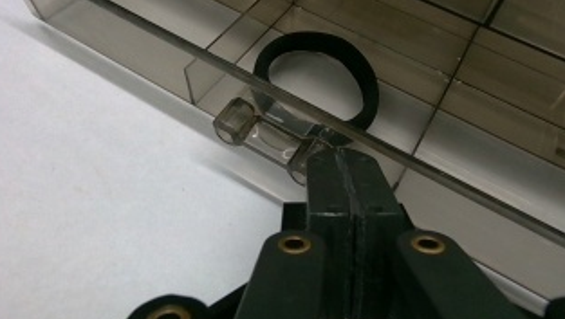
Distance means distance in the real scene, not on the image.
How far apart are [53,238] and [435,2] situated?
0.13m

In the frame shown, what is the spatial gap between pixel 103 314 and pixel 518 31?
0.452ft

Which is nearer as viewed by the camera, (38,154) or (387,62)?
(38,154)

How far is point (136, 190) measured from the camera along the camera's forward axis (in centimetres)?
12.4

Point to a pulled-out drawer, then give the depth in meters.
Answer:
(148, 29), 0.102 meters

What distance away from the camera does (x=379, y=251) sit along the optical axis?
0.07 meters

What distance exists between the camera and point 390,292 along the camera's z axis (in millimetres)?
72

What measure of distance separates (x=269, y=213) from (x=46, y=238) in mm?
64

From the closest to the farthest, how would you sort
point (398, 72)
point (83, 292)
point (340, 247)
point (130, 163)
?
point (340, 247), point (83, 292), point (130, 163), point (398, 72)

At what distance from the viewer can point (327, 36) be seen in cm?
14.7

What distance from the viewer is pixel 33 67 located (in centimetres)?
14.8

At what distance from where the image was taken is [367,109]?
13.5 centimetres

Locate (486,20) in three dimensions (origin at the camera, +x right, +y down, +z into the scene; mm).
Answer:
(59, -40, 110)

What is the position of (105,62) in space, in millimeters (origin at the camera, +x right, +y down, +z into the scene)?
(-66, -37, 150)

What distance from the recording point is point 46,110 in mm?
138

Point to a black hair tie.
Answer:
[318,74]

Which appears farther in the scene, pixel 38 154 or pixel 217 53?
pixel 217 53

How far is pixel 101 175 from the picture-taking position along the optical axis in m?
0.13

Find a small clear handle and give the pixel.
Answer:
[266, 132]

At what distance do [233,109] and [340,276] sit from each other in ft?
0.16
